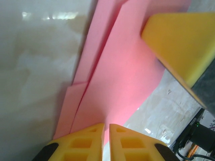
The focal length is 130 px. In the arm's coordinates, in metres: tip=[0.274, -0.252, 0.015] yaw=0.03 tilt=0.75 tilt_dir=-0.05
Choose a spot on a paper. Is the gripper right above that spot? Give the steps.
Paper: at (124, 77)
Spot straight below the gripper: (104, 127)
Gap right in the picture ≈ 0.017 m
Gap up in the picture ≈ 0.036 m
Picture right, in the arm's axes = (cos(yaw), sin(yaw)) = (cos(0.03), sin(0.03)) = (1.000, 0.030)
Picture up, in the arm's axes = (-sin(yaw), cos(yaw)) = (-0.030, 1.000)
Move = gap right × picture right + gap up × picture up = 0.017 × (1.000, 0.030) + 0.036 × (-0.030, 1.000) = (0.016, 0.037) m
New position = tip + move = (0.274, -0.252) + (0.016, 0.037) = (0.290, -0.215) m
Distance to move = √(0.016² + 0.037²) = 0.040 m
Lined up (within 0.02 m)? 0.040 ≥ 0.02, so no
